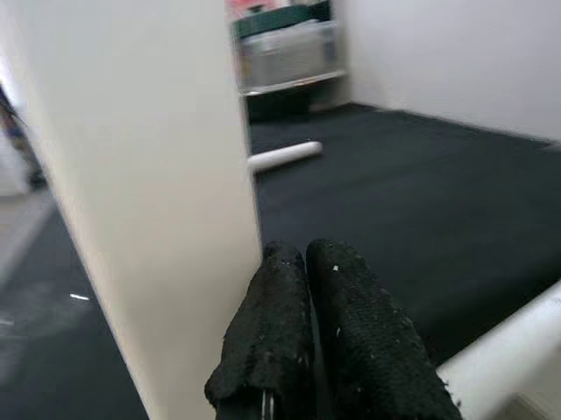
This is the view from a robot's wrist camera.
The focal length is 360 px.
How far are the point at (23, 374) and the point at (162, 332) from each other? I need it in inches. That's roughly 12.6in.
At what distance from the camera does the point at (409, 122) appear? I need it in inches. Maybe 32.8in.
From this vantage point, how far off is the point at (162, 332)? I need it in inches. 3.2in.
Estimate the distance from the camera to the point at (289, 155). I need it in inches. It's roughly 27.1in from the lens.
